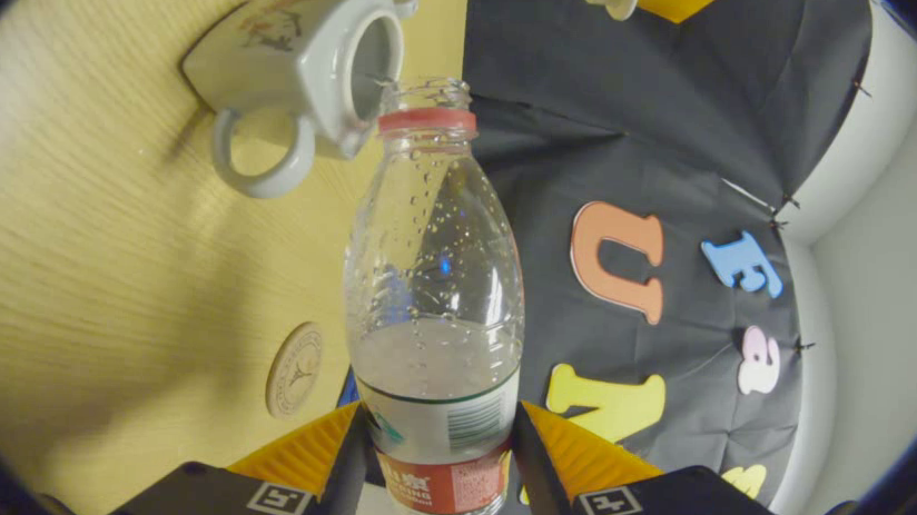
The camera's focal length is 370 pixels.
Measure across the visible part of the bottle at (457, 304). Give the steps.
Real span ≈ 5.6 cm
Edge pixels: (346, 313), (523, 300)
Span in the image = √((523 − 346)² + (313 − 300)²) = 177 px
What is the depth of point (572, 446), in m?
0.104
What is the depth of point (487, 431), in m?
0.117
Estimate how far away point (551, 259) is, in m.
0.710
